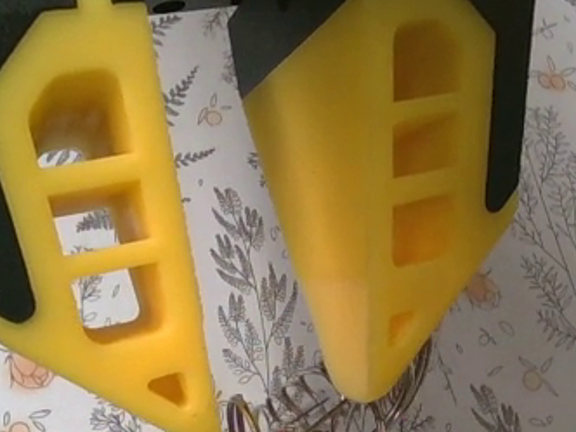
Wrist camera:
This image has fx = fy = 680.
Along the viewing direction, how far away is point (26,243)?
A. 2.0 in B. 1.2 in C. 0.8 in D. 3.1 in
D.
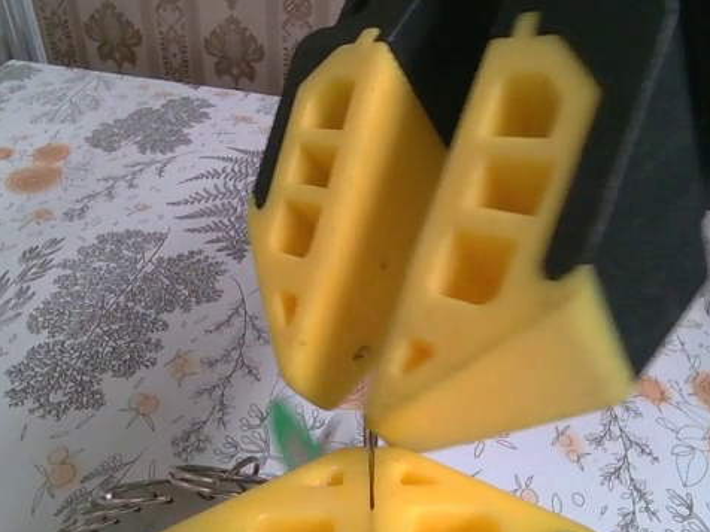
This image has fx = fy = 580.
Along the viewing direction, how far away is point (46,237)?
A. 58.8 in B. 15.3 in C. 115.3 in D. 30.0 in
B.
